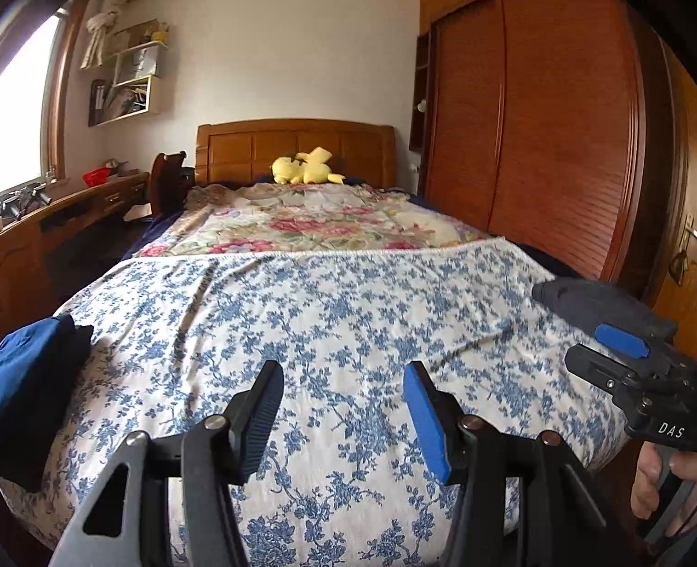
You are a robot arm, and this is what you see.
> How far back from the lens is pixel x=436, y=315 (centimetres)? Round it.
About 56 cm.
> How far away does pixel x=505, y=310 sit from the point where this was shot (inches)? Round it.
About 23 in.
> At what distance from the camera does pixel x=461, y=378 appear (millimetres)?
About 393 mm.
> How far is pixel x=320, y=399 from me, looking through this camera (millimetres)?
About 352 mm.
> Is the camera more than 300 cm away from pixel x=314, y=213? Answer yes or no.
No.
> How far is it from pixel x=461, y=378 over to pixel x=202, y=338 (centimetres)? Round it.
About 44 cm.
